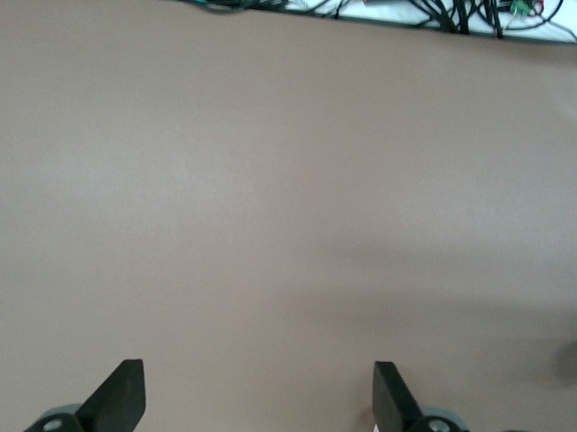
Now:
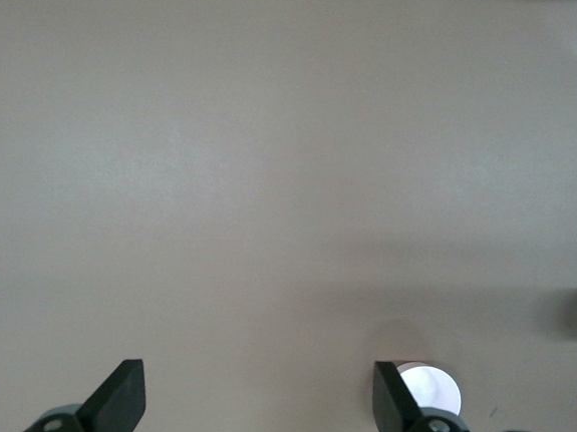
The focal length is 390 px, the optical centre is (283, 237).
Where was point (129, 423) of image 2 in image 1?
on the gripper
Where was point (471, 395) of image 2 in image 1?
hidden
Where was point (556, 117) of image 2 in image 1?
[552, 175]
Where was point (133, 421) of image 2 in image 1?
on the gripper
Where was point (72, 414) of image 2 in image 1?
on the gripper
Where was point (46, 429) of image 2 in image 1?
on the gripper
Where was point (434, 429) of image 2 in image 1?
on the gripper
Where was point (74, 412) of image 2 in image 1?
on the gripper
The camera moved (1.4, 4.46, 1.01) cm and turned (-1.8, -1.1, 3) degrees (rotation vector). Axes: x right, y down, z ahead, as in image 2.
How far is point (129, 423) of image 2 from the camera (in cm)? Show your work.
Same point in image 1: it moves with the camera, so can't triangulate
Estimated depth ≈ 14.0 cm
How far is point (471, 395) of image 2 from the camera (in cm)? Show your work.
Same point in image 1: hidden, so can't triangulate
Estimated depth ≈ 63.5 cm
